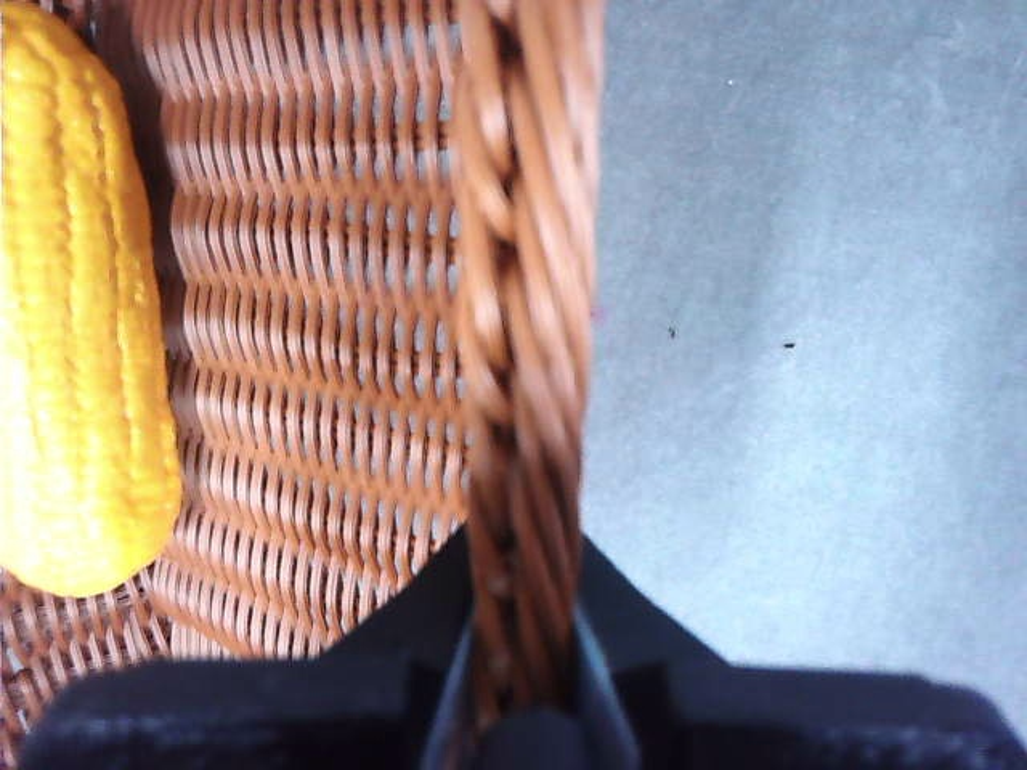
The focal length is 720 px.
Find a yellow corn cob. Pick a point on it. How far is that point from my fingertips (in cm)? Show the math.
Where the fingertips would meet: pixel (525, 522), depth ~ 13.4 cm
Yellow corn cob: pixel (90, 488), depth ~ 18.5 cm
Forward = object depth - fingertip depth = 18.5 - 13.4 = 5.1 cm
Right of the fingertips ~ -11.1 cm
Down from the fingertips ~ 0.1 cm
Straight-line distance = sqrt(forward**2 + right**2 + down**2) = sqrt(5.1**2 + (-11.1)**2 + 0.1**2) = 12.2 cm
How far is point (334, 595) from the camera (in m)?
0.185
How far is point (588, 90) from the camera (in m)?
0.081
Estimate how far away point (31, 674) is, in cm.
22.7
